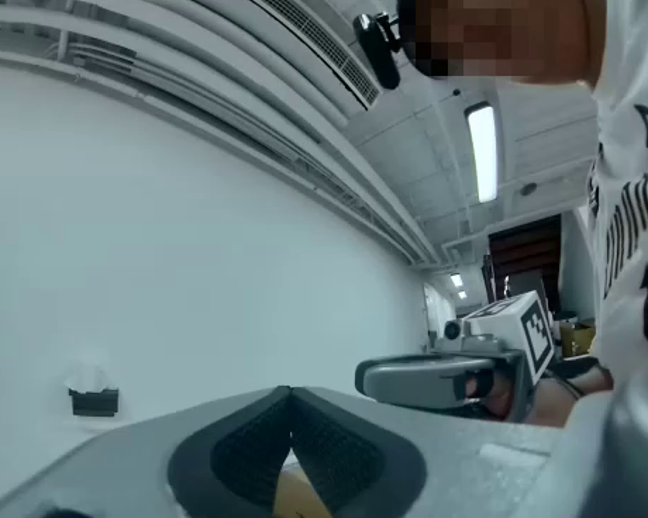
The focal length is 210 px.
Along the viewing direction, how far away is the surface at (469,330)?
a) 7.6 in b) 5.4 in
a)
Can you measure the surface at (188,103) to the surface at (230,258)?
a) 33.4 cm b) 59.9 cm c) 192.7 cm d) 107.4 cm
d)
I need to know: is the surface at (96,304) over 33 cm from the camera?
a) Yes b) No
a)
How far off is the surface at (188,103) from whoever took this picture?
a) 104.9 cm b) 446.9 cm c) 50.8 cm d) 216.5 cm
a)
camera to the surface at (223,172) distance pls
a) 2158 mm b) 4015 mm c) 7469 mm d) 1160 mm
d)
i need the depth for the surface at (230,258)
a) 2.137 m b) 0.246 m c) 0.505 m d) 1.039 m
d)
